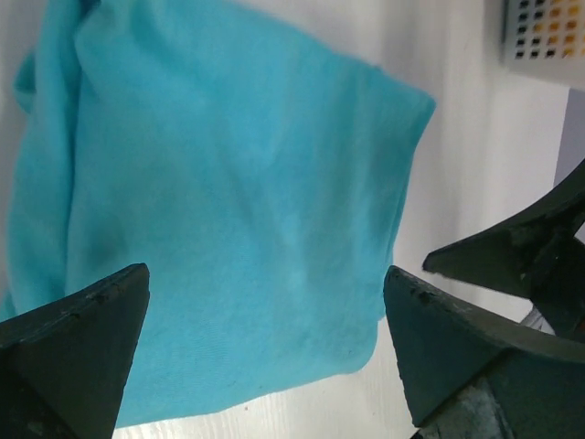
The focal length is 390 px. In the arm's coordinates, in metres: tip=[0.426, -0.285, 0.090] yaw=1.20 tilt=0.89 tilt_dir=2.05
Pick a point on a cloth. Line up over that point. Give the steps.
Cloth: pixel (213, 166)
Where the gripper would land: (187, 238)
Error right in the image: about 0.016 m
Error up in the image: about 0.034 m
Image right, in the arm's axes = (cos(yaw), sin(yaw)) = (cos(1.20), sin(1.20)) = (0.362, 0.932)
Image up, in the arm's axes = (-sin(yaw), cos(yaw)) = (-0.932, 0.362)
Move = error right * image right + error up * image up = 0.016 * (0.362, 0.932) + 0.034 * (-0.932, 0.362) = (-0.026, 0.027) m
Target = tip + move = (0.426, -0.285) + (-0.026, 0.027) = (0.400, -0.258) m
Length of the move = sqrt((-0.026)^2 + 0.027^2) = 0.037 m
Already lined up (within 0.02 m)? 0.037 >= 0.02, so no
